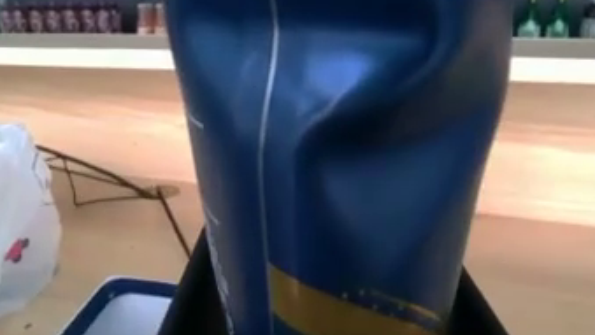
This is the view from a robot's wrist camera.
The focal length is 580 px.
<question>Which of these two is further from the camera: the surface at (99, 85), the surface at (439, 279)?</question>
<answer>the surface at (99, 85)</answer>
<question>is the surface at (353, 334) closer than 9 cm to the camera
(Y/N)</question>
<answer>Y</answer>
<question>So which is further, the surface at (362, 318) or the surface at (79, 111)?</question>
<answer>the surface at (79, 111)</answer>
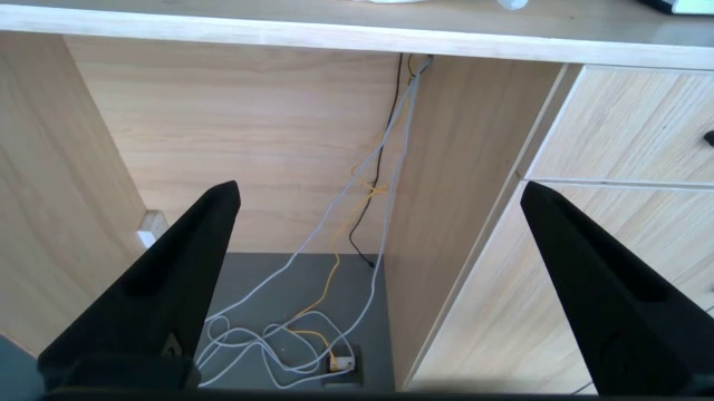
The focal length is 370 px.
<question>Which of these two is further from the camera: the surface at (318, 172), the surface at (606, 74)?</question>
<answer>the surface at (318, 172)</answer>
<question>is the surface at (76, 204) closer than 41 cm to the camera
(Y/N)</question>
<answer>N</answer>
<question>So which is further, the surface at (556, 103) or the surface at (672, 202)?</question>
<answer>the surface at (672, 202)</answer>
